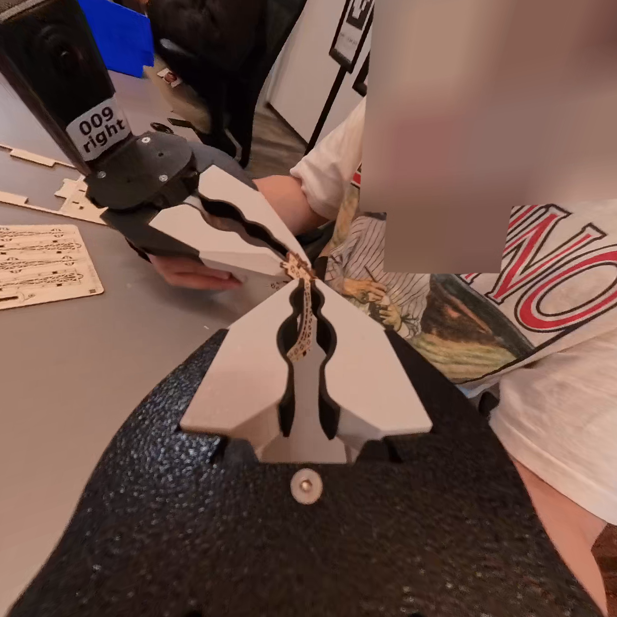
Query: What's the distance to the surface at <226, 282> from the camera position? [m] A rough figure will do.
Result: Depth: 0.21 metres.
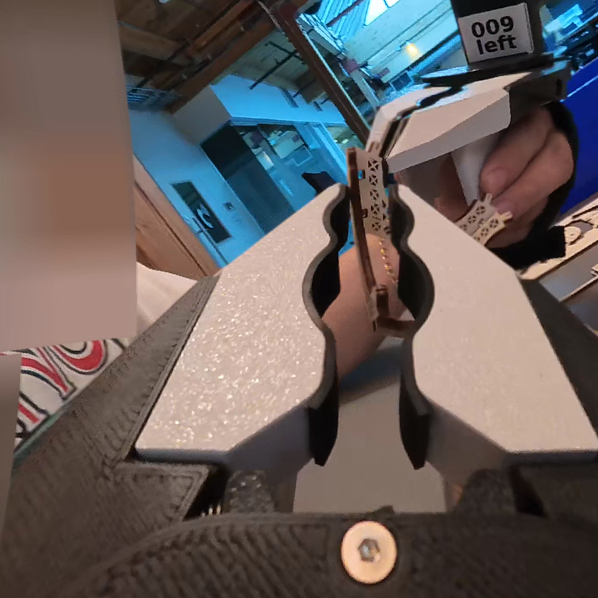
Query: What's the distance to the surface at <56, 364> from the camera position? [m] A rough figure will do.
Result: Depth: 0.37 metres.
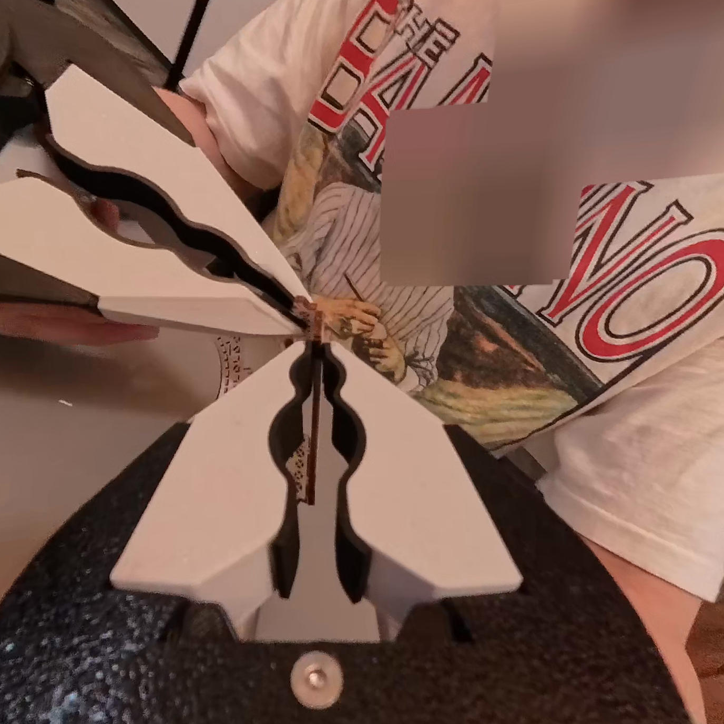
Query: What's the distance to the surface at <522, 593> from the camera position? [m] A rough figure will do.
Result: Depth: 0.06 metres.
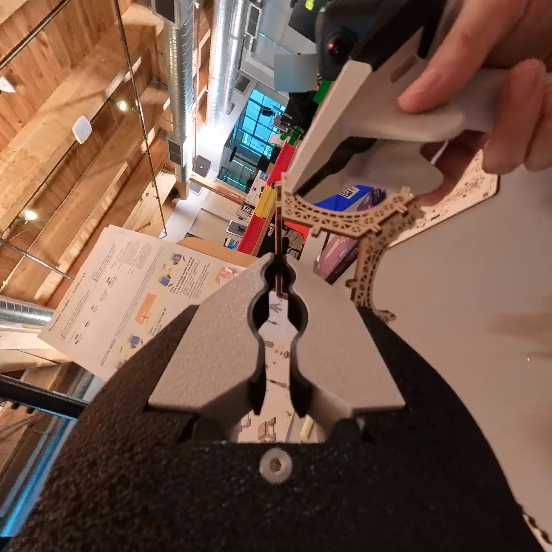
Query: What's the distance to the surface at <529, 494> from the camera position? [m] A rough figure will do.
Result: Depth: 0.12 metres.
